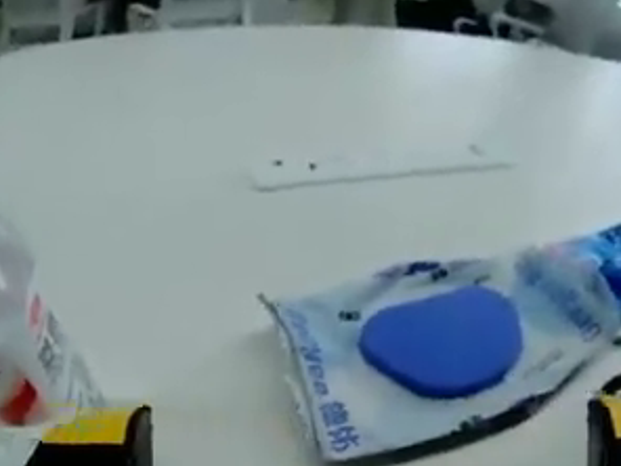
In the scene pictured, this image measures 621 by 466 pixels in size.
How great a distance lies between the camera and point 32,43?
1.951m

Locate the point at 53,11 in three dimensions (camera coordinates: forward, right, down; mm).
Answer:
(1887, -1414, -1155)

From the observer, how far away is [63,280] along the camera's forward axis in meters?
0.283

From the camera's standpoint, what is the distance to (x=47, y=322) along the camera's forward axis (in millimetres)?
144

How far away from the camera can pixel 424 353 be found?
24.5cm

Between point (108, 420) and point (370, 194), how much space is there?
1.063 ft

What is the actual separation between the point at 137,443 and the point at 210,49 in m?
0.727

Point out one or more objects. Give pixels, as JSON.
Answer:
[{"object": "clear pouch", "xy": [426, 349]}]

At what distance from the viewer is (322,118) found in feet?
1.672

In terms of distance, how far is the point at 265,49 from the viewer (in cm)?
71.8

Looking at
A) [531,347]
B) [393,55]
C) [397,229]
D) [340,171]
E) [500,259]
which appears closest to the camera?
[531,347]

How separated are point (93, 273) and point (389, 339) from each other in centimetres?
20.7

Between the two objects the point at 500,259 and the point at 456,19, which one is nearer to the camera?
the point at 500,259

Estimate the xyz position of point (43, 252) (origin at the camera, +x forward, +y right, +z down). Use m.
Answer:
(0.300, -0.208, 0.017)

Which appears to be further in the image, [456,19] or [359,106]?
[456,19]

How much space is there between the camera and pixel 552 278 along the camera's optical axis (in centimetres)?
28.5

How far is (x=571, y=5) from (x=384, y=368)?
7.457ft

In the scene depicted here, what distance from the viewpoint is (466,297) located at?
0.283 meters
